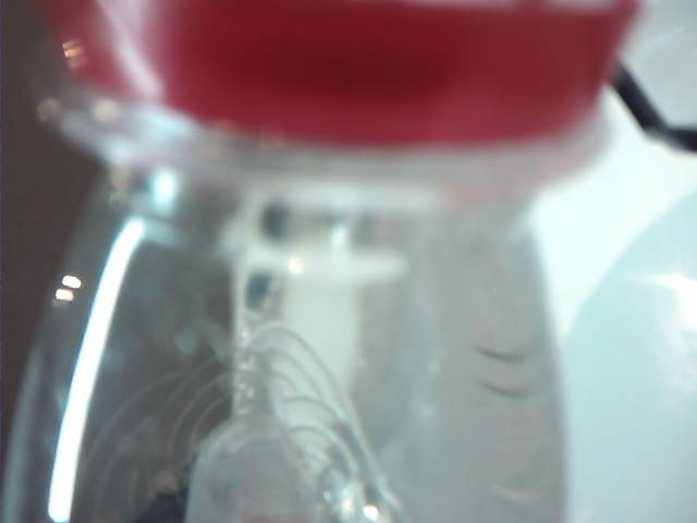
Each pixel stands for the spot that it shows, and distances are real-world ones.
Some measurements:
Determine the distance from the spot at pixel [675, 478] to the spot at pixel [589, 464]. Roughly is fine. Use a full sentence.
The spot at pixel [675, 478] and the spot at pixel [589, 464] are 4 centimetres apart.

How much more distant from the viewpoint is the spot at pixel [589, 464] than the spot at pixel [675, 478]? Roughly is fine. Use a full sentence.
With the spot at pixel [675, 478] set to zero depth, the spot at pixel [589, 464] sits at 3 centimetres.

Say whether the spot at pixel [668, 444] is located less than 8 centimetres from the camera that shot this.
no

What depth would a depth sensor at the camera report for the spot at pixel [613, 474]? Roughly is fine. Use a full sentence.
From the viewpoint of this photo, the spot at pixel [613, 474] is 19 centimetres away.

